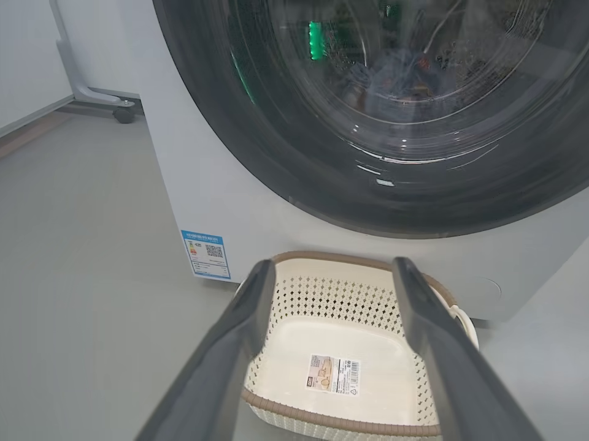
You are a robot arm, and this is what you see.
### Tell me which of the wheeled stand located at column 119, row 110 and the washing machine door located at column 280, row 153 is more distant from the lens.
The wheeled stand.

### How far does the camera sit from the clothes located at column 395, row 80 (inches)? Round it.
14 in.

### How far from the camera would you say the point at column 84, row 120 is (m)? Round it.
1.03 m.

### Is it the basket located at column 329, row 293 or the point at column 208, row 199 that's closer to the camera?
The point at column 208, row 199.

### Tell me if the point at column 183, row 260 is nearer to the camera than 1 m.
Yes.

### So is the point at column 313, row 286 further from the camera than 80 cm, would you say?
No.

